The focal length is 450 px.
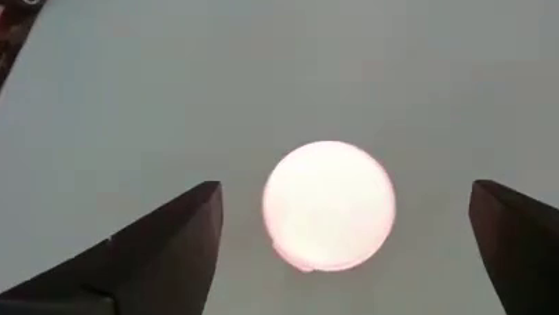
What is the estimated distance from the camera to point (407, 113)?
0.228 meters

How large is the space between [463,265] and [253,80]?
0.141m

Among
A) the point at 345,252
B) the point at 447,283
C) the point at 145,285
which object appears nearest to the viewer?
the point at 145,285

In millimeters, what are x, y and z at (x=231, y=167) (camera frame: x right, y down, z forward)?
(-24, 5, 233)

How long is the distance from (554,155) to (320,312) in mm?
136

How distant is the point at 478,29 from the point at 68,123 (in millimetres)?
231

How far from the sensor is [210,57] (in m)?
0.254

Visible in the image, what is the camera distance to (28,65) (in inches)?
10.59

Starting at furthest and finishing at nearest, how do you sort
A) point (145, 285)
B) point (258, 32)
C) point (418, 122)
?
point (258, 32)
point (418, 122)
point (145, 285)

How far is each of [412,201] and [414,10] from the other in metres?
0.109

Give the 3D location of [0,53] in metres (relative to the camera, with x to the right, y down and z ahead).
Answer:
(-0.164, -0.062, 0.274)

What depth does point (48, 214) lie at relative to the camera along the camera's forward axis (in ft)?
0.784

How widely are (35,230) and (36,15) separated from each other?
0.132 m

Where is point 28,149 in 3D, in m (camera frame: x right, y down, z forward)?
(-0.134, -0.005, 0.252)

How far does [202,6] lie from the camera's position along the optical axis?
266 millimetres

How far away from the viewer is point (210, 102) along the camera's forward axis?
24.6cm

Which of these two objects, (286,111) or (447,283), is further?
(286,111)

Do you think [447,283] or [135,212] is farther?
[135,212]

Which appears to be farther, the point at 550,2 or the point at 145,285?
the point at 550,2

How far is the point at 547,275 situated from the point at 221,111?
0.619 feet

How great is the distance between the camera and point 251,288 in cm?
21.4

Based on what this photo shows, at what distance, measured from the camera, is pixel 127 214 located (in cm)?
23.3

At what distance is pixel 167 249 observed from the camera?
0.249 feet
